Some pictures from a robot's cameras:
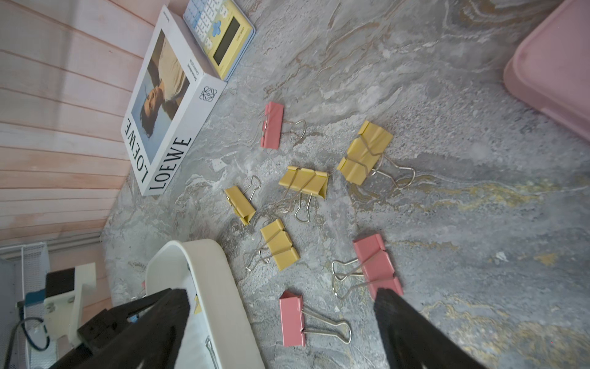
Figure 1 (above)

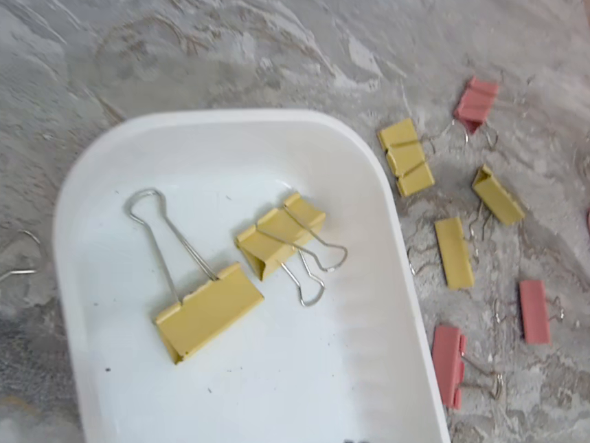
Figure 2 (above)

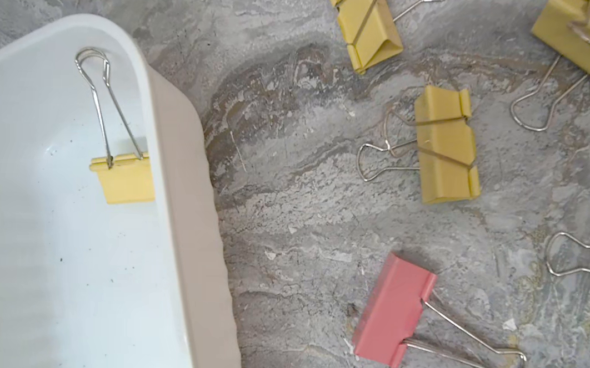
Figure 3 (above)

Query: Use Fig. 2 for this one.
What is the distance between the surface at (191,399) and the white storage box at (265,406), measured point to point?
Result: approximately 4.2 cm
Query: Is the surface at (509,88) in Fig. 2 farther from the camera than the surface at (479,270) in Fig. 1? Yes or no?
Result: yes
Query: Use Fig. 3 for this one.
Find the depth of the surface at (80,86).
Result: approximately 26.5 cm
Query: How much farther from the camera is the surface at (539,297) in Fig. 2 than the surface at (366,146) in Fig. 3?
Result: 16.9 cm
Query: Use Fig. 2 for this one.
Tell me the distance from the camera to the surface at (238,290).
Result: approximately 25.1 cm
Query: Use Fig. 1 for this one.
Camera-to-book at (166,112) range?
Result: approximately 34.7 cm
